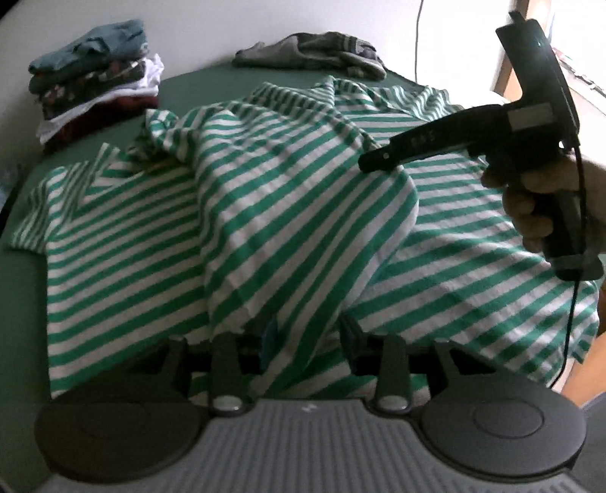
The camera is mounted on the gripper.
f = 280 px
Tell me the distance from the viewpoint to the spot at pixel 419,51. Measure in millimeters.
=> 778 mm.
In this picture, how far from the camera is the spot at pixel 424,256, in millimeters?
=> 219 mm.
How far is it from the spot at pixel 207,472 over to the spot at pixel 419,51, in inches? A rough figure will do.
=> 45 in.
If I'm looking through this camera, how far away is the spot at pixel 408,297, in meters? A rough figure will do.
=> 0.20 m.
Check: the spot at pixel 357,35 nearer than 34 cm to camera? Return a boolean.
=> False
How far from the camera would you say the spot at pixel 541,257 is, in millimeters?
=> 226 mm.
